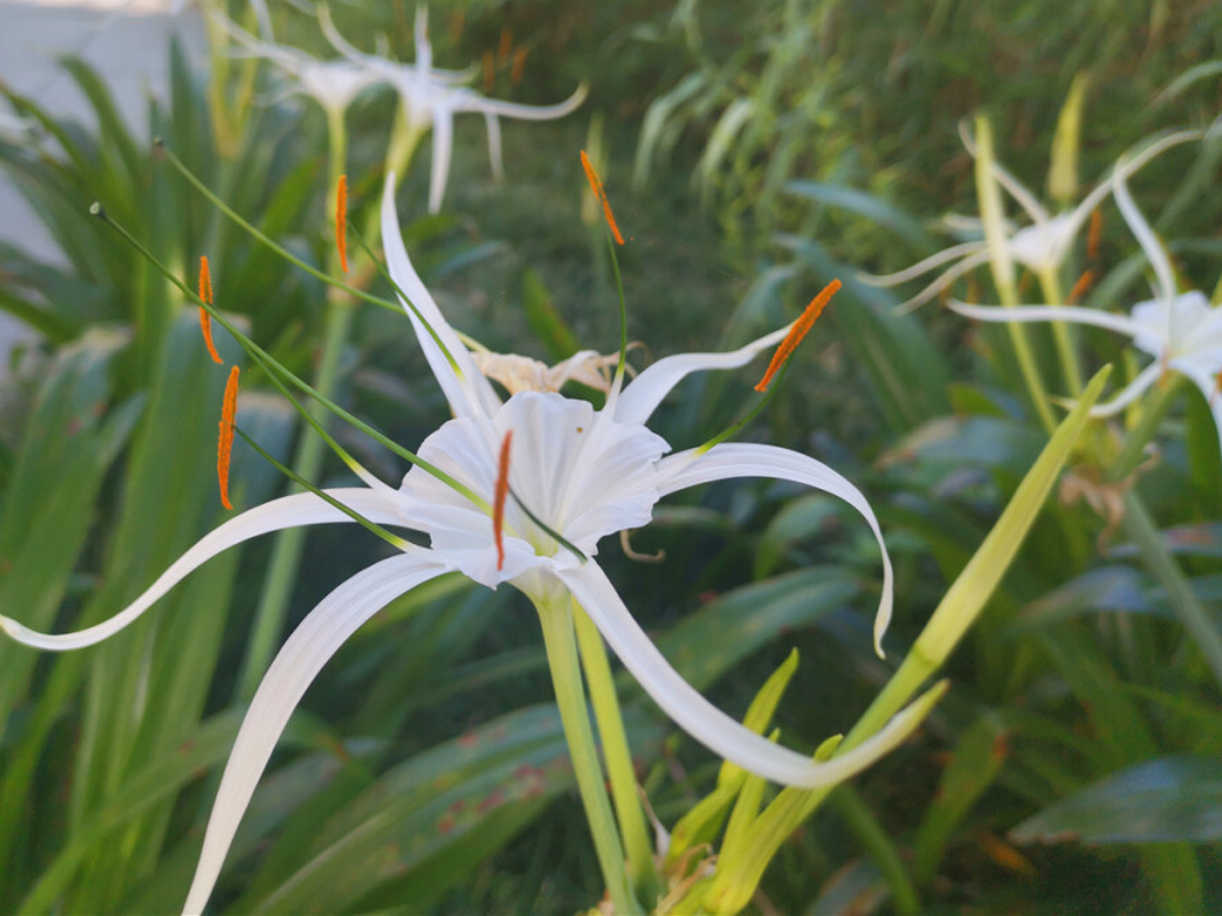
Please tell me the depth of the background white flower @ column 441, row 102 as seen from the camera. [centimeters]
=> 46.0 cm
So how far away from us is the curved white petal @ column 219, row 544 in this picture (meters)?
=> 0.218 m
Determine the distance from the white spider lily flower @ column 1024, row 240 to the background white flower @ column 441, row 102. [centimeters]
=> 25.0 cm
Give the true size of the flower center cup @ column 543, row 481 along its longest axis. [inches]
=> 2.3 in
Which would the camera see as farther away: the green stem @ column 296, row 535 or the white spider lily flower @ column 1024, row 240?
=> The white spider lily flower
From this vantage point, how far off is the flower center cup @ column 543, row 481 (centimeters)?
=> 23.5 cm
